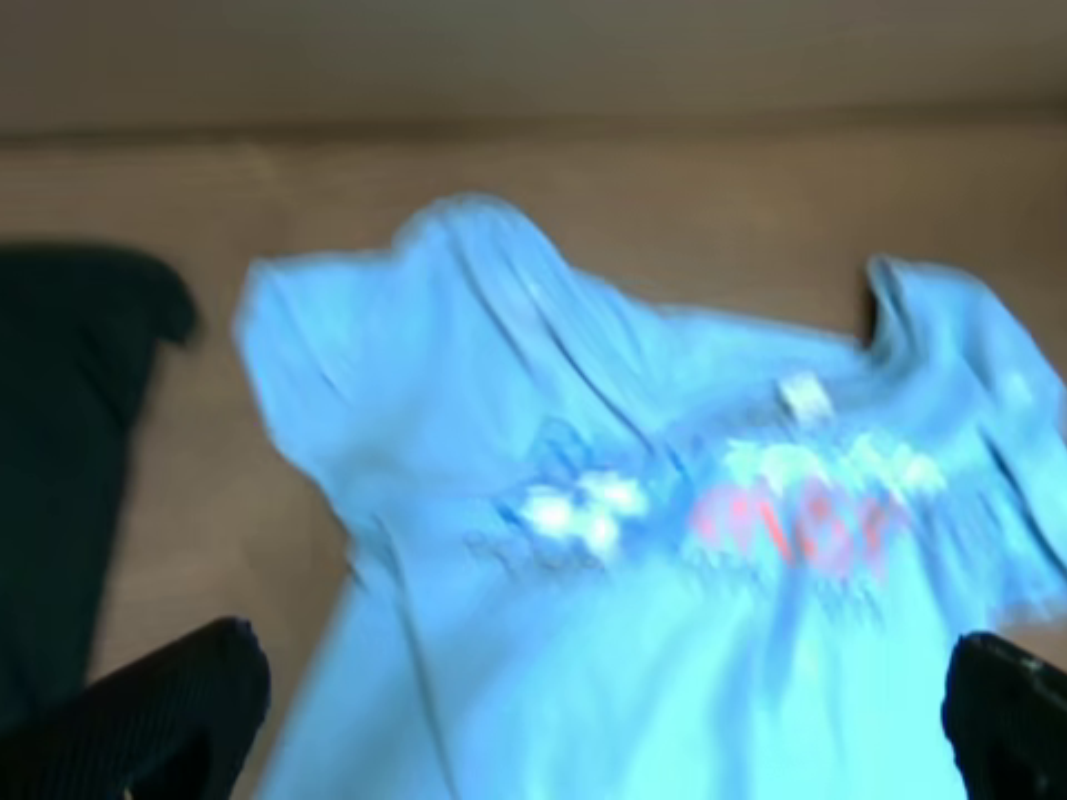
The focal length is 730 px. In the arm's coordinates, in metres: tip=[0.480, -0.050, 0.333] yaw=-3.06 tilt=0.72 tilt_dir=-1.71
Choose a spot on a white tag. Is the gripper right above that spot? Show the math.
White tag: pixel (805, 396)
Where the gripper would land: (492, 596)
Gap right in the image ≈ 0.199 m
Gap up in the image ≈ 0.131 m
Image right, in the arm's axes = (cos(yaw), sin(yaw)) = (cos(-3.06), sin(-3.06)) = (-0.997, -0.082)
Image up, in the arm's axes = (-sin(yaw), cos(yaw)) = (0.082, -0.997)
Move = gap right · image right + gap up · image up = 0.199 · (-0.997, -0.082) + 0.131 · (0.082, -0.997) = (-0.188, -0.147) m
New position = tip + move = (0.480, -0.050) + (-0.188, -0.147) = (0.292, -0.197) m
Distance to move = √((-0.188)² + (-0.147)²) = 0.239 m
Lined up (within 0.02 m)? 0.239 ≥ 0.02, so no
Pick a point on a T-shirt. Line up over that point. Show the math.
T-shirt: pixel (696, 510)
Where the gripper would land: (492, 596)
Gap right in the image ≈ 0.124 m
Gap up in the image ≈ 0.054 m
Image right, in the arm's axes = (cos(yaw), sin(yaw)) = (cos(-3.06), sin(-3.06)) = (-0.997, -0.082)
Image up, in the arm's axes = (-sin(yaw), cos(yaw)) = (0.082, -0.997)
Move = gap right · image right + gap up · image up = 0.124 · (-0.997, -0.082) + 0.054 · (0.082, -0.997) = (-0.119, -0.064) m
New position = tip + move = (0.480, -0.050) + (-0.119, -0.064) = (0.361, -0.114) m
Distance to move = √((-0.119)² + (-0.064)²) = 0.135 m
Lined up before moving (within 0.02 m)? 0.135 ≥ 0.02, so no
